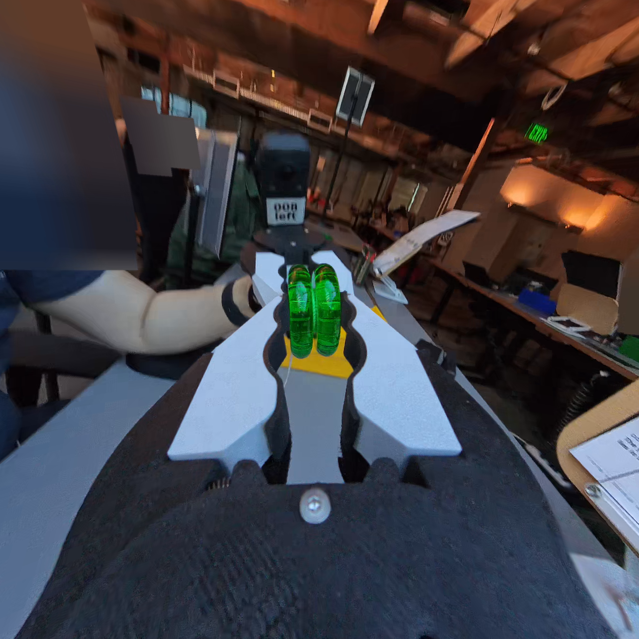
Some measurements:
Find the distance between the point at x=575, y=135 and the camera. I need it in m.
~4.46 meters.

Compute the depth of the point at x=577, y=92 in camera coordinates. I need it in m.
~3.94 meters.

How far from the camera would you say the point at x=578, y=50 is, in m?
~3.22 meters.

The point at x=622, y=434 — depth, in m?
~0.29 meters.

What distance separates the point at x=417, y=127 from the camera, in m?
~4.40 meters.

Which is the more faraway one, the point at x=551, y=363 or the point at x=75, y=430?
The point at x=551, y=363.

how far apart the point at x=577, y=92 and the point at x=551, y=363
I need it in m.
~4.63 meters.

